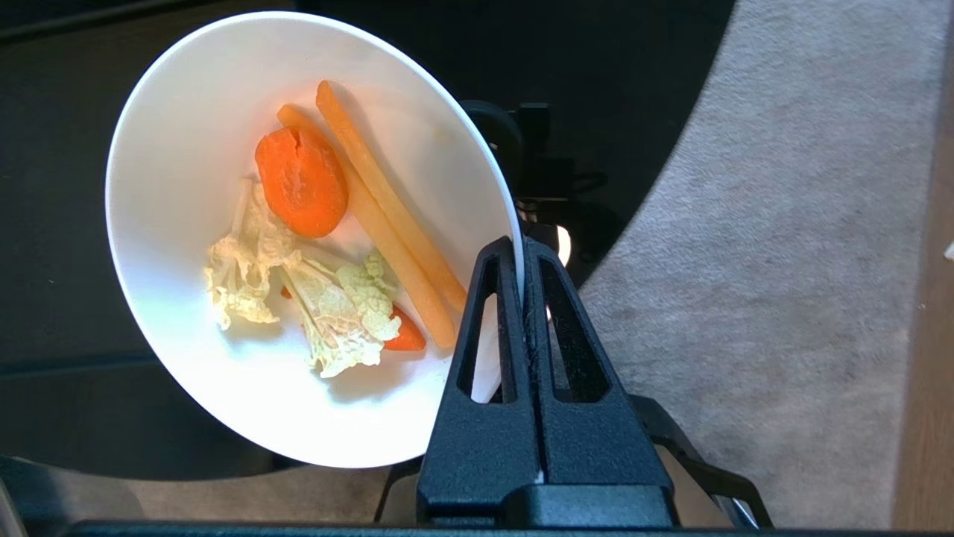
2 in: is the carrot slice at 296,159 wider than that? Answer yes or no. No
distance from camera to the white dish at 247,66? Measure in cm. Roughly 13.3 cm
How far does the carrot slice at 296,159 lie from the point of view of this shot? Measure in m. Roughly 0.149 m
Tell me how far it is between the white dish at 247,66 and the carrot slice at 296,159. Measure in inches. Roughly 1.1 in
